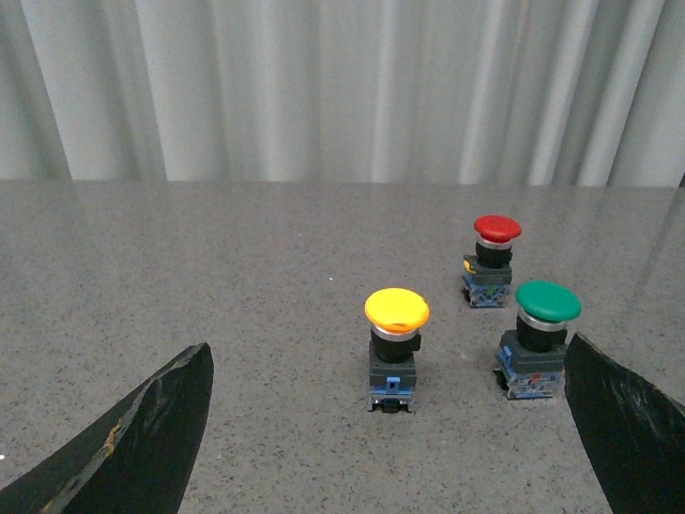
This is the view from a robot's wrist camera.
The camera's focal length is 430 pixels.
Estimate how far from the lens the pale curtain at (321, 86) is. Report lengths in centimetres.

The depth is 62.1 centimeters.

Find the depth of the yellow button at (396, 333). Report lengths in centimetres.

Close to 24.8 centimeters.

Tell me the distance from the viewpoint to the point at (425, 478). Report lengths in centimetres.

The camera is 23.8 centimeters from the point at (425, 478).

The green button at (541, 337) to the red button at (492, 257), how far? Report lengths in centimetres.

Estimated: 10.6 centimeters.

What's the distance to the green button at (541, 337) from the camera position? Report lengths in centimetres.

Approximately 26.4 centimeters.

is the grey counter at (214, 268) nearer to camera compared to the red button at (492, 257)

nope

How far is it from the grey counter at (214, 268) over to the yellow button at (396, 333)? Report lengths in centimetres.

My estimate is 25.2 centimeters.

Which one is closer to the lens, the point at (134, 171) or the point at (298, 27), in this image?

It's the point at (298, 27).

